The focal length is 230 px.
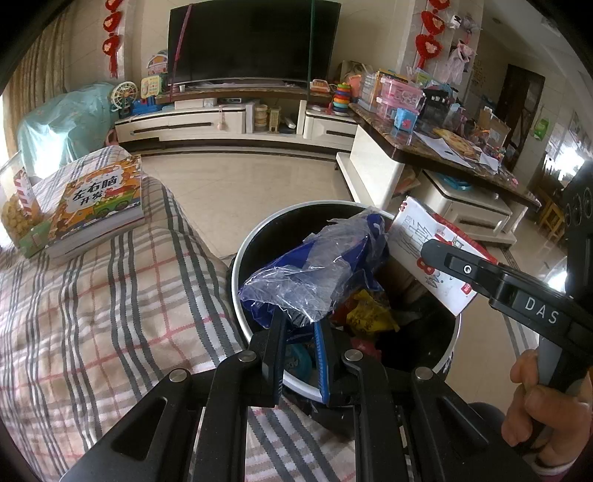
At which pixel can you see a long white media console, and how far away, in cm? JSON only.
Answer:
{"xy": [207, 124], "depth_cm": 131.7}

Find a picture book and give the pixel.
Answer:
(100, 204)

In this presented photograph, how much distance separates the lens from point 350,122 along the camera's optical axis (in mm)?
1310

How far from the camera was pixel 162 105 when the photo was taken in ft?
4.01

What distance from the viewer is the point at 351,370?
0.07 meters

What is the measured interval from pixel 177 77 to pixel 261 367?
193.5cm

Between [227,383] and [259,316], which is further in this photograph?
[259,316]

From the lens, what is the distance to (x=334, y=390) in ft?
0.21

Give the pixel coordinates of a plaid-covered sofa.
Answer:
[103, 289]

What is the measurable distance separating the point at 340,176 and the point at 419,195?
54.3 cm

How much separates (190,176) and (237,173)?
0.30 m

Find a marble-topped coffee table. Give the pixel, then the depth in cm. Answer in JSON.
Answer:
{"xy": [423, 149], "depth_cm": 69.7}

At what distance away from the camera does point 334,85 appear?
1.25 meters

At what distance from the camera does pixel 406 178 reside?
908mm

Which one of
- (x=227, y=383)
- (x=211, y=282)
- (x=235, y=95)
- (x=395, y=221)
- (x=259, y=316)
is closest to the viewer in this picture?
(x=227, y=383)

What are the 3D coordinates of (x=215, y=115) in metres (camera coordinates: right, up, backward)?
(-0.582, 0.950, -1.275)

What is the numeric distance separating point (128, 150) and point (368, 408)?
7.073 feet

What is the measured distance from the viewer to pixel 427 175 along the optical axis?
93.0 cm

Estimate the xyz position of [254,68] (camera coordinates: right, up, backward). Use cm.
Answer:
(-32.0, 129.4, -117.1)

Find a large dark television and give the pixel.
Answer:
(254,39)

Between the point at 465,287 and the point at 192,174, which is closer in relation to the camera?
the point at 465,287

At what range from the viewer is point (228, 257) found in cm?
88.9
